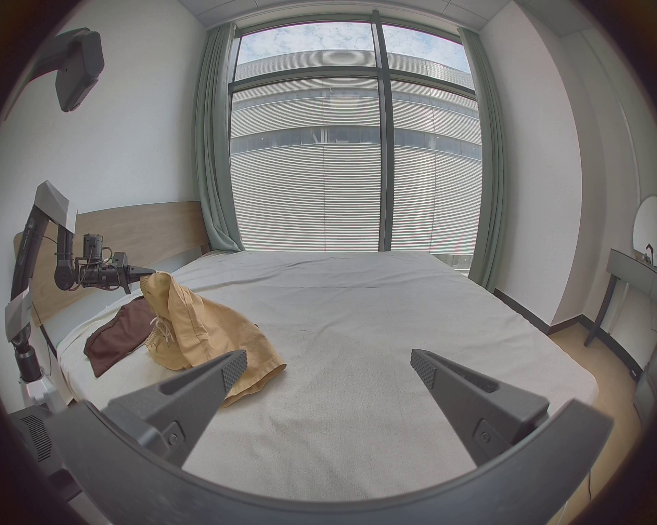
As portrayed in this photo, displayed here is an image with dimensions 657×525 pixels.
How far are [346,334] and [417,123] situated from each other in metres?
1.714

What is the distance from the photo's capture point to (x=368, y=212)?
151.8 cm

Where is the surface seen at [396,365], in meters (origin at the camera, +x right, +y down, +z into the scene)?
(0.163, 0.248, 0.372)

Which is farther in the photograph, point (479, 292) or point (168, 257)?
point (168, 257)

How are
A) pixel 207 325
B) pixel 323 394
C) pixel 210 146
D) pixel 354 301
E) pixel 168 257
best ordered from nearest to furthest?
pixel 323 394, pixel 207 325, pixel 354 301, pixel 168 257, pixel 210 146

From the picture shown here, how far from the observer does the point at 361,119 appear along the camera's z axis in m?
1.280

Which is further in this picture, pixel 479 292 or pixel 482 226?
pixel 482 226

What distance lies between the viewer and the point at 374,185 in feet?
4.768

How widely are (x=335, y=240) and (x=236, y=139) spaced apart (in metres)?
1.315

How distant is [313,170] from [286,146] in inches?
12.64

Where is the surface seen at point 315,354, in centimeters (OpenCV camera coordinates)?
(-3.4, 23.8, 42.6)

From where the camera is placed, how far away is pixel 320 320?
571 millimetres

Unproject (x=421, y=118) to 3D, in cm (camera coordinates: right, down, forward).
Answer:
(80.7, -125.7, 115.9)

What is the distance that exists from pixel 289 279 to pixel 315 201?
33.23 inches

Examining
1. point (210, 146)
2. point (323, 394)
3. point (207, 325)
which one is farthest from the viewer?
point (210, 146)

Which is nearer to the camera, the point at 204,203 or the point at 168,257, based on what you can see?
the point at 168,257

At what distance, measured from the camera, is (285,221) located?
4.972 feet

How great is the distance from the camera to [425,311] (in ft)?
1.919

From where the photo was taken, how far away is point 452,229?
4.619ft

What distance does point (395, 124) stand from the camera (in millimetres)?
1195

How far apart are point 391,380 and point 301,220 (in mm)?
1394

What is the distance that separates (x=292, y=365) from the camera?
1.285 feet

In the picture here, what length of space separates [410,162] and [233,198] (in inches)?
61.85
